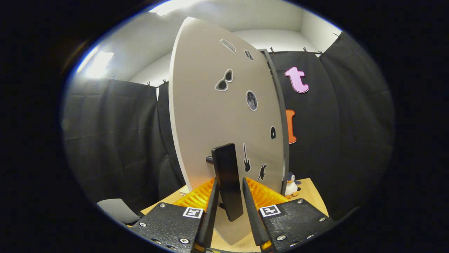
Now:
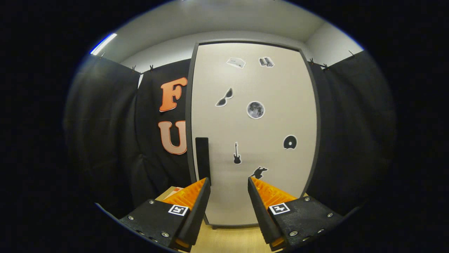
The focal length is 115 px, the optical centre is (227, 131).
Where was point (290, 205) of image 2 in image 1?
on the gripper
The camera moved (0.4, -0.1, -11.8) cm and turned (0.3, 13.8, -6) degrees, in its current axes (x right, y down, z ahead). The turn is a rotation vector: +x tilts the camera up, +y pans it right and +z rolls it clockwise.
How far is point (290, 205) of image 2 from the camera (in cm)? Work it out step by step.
Same point in image 1: it moves with the camera, so can't triangulate
Depth: about 6.1 cm
